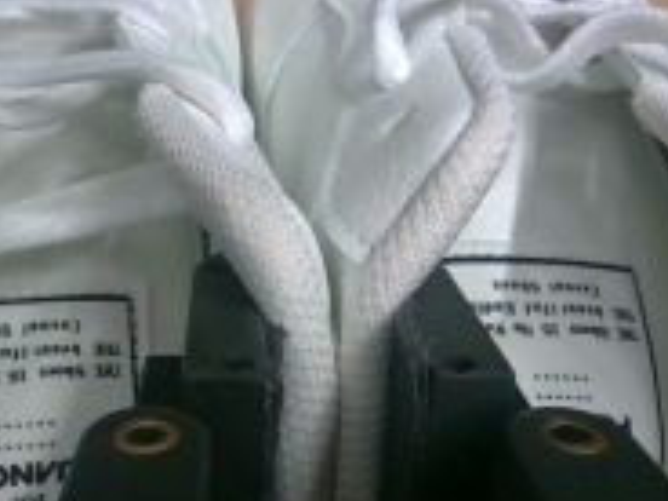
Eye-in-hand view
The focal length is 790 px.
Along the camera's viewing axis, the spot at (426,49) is 15.2 cm out.
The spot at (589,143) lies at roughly 15.5 cm from the camera.
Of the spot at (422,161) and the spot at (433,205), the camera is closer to the spot at (433,205).
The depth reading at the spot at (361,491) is 9.1 cm.
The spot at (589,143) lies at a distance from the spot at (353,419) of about 8.7 cm.
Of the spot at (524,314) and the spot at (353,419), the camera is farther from the spot at (524,314).
